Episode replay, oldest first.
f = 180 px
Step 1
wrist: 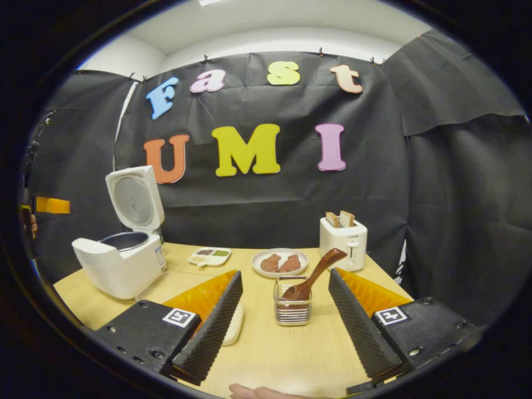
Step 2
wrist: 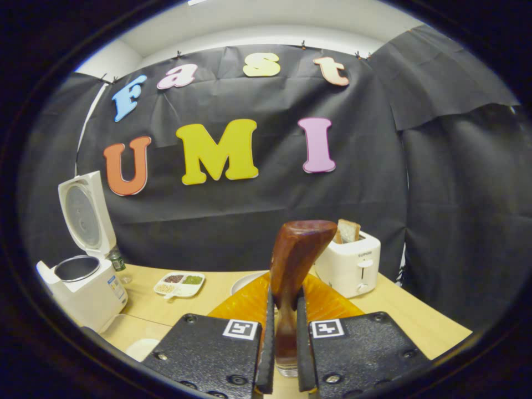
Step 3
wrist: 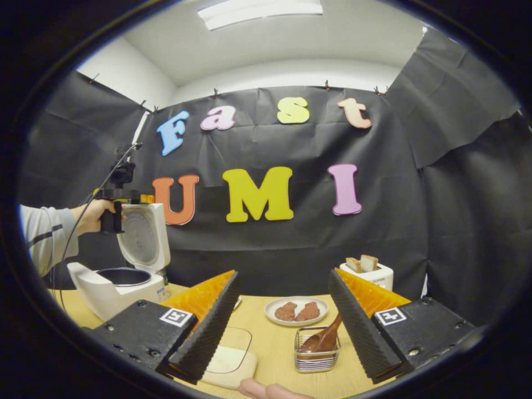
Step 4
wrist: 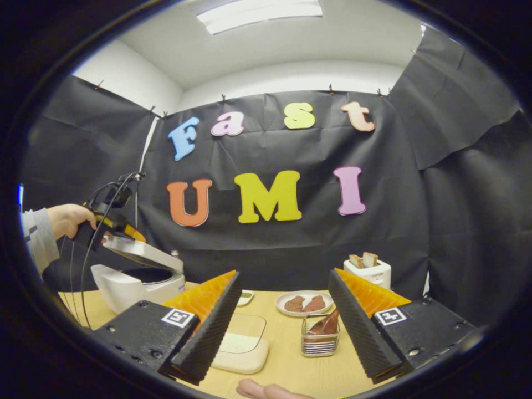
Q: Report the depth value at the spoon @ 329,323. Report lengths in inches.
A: 10.5 in
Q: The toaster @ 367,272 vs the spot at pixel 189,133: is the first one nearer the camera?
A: yes
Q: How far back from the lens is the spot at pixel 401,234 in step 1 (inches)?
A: 32.4 in
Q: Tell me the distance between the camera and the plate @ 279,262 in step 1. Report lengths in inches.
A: 24.3 in
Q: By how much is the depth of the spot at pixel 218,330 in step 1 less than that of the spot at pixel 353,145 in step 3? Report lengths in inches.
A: 32.5 in
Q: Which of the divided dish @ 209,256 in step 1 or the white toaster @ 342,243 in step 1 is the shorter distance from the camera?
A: the white toaster
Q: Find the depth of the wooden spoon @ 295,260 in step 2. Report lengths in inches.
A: 3.4 in
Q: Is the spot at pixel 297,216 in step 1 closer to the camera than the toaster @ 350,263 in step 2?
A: no
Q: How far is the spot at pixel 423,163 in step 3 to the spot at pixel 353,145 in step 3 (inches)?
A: 17.7 in
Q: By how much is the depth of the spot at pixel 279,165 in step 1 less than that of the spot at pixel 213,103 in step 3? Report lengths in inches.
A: 5.7 in
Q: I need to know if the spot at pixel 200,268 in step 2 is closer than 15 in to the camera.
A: no
